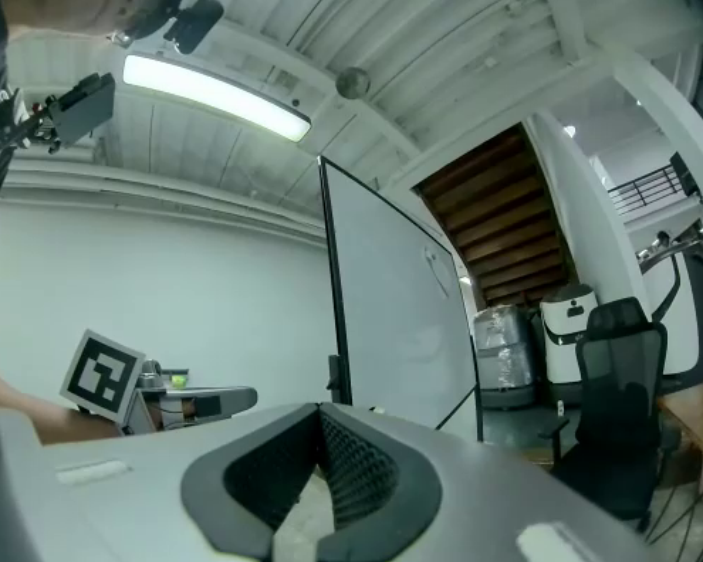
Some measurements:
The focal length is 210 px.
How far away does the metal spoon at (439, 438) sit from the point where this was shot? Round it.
No metal spoon in view, so I can't say.
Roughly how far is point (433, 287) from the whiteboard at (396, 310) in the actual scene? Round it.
16 inches.
